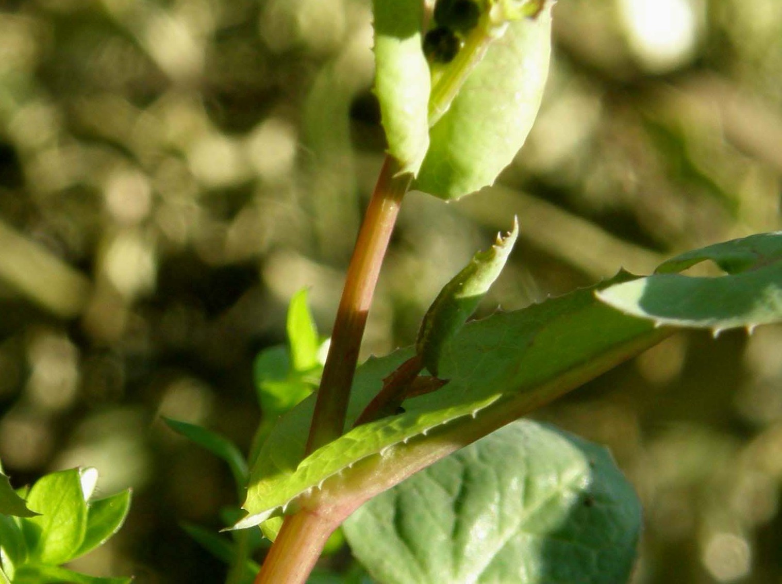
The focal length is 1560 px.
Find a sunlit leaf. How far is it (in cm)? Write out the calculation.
Pixel: (104, 520)
Opposite edges: (77, 556), (128, 489)
Apparent size = √((128 - 77)² + (556 - 489)²) = 84 px
Real size ≈ 1.1 cm
Depth = focal length × real size / apparent size = 1560 × 1.1 / 84 = 20.4 cm
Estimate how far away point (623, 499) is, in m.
0.261
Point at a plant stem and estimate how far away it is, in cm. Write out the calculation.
Pixel: (355, 306)
Opposite edges: (311, 452), (393, 161)
Apparent size = √((393 - 311)² + (452 - 161)²) = 302 px
Real size ≈ 3.8 cm
Depth = focal length × real size / apparent size = 1560 × 3.8 / 302 = 19.6 cm
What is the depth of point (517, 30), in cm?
20.3
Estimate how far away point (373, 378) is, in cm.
21.8
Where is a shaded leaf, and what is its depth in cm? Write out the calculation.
Pixel: (461, 300)
Opposite edges: (421, 360), (517, 220)
Apparent size = √((517 - 421)² + (360 - 220)²) = 170 px
Real size ≈ 2.1 cm
Depth = focal length × real size / apparent size = 1560 × 2.1 / 170 = 19.3 cm
